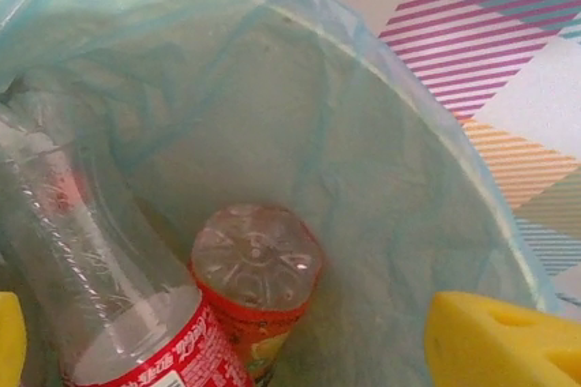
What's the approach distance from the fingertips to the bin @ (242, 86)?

0.147m

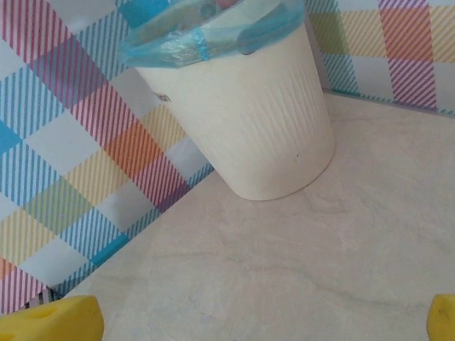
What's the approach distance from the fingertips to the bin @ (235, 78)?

0.360m

